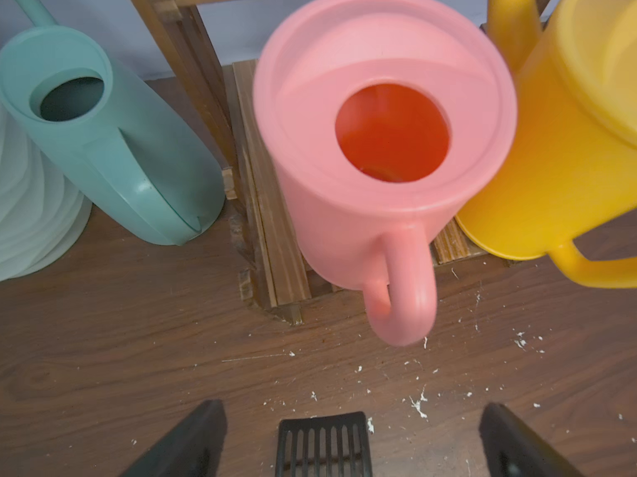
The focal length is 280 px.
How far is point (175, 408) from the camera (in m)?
0.294
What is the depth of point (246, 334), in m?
0.326
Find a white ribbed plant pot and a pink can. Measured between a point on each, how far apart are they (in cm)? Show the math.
White ribbed plant pot: at (21, 211), depth ≈ 28.6 cm
Pink can: at (384, 93), depth ≈ 10.5 cm
Difference across the image ≈ 35.0 cm
Depth difference = 28.6 − 10.5 = 18.1 cm
Straight-line distance = √(difference across the image² + depth difference²) = √(35.0² + 18.1²) = 39.4 cm
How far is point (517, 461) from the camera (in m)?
0.072
